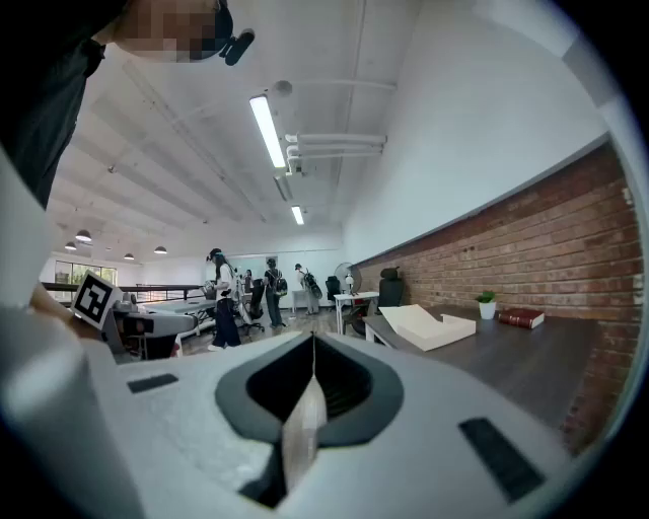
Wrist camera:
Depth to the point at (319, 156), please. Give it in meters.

1.942

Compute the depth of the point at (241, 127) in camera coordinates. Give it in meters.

1.836

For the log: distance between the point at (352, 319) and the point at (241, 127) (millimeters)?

3568

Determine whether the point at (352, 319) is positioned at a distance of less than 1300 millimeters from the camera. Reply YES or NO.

NO

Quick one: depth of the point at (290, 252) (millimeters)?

5331

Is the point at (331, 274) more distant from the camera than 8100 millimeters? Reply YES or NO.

NO

